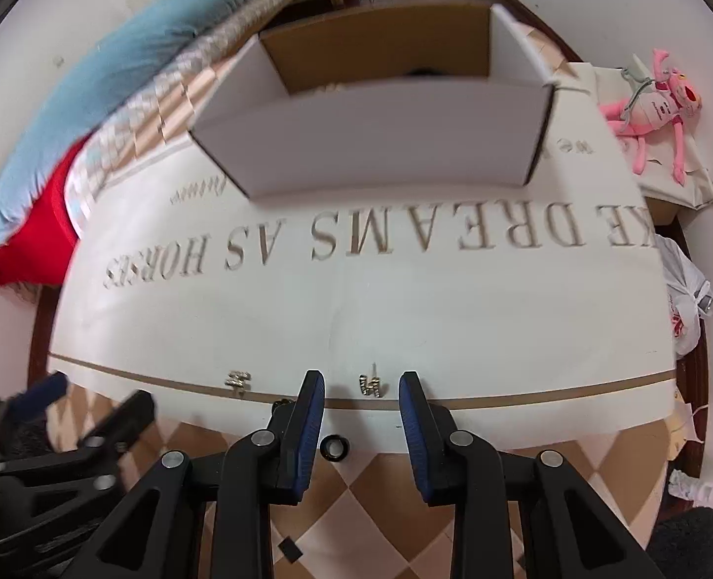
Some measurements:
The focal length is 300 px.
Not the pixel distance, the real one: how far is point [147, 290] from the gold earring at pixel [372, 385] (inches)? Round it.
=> I get 7 in.
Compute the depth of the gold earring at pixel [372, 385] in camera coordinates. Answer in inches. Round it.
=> Approximately 5 in.
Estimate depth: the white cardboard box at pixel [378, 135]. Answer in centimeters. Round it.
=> Approximately 13 cm.
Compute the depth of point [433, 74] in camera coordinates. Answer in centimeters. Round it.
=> Roughly 17 cm from the viewpoint.
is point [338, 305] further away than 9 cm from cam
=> Yes
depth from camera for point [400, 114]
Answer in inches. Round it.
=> 5 in from the camera.
